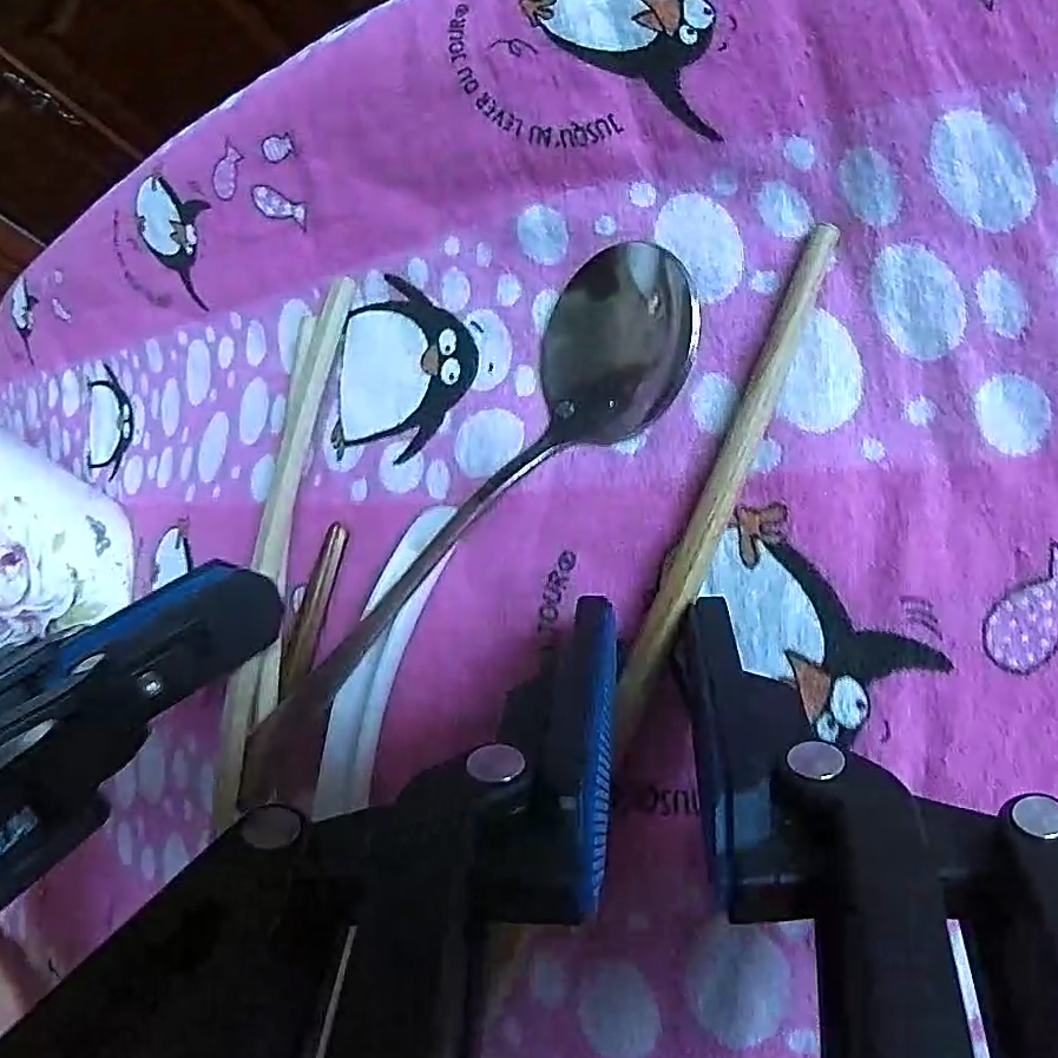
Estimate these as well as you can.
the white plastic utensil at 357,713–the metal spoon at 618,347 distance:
9.6 centimeters
